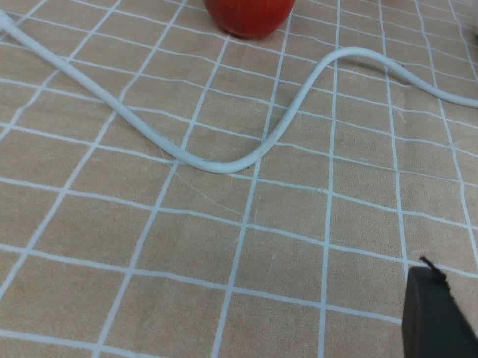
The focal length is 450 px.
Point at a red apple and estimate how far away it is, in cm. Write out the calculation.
Pixel: (248, 18)
Opposite edges: (212, 19), (285, 19)
Size in pixels = 285 - 212 = 73 px
Physical size ≈ 5.8 cm
Distance = focal length × physical size / size in pixels = 450 × 5.8 / 73 = 35.8 cm
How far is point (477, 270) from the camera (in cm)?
26.9
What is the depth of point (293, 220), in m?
0.251
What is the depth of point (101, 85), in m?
0.279
